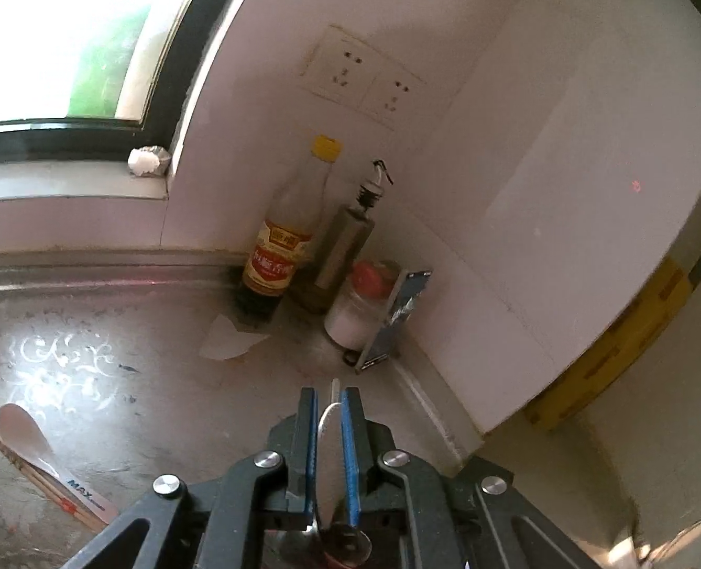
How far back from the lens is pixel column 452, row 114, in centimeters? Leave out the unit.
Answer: 43.5
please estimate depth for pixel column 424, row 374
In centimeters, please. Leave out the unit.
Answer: 47.2
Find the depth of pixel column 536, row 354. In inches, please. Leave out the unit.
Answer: 13.9
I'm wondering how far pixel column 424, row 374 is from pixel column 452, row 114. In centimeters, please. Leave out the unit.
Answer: 40.4
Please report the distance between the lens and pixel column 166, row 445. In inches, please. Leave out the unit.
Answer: 9.4
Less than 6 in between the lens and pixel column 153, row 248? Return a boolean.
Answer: False
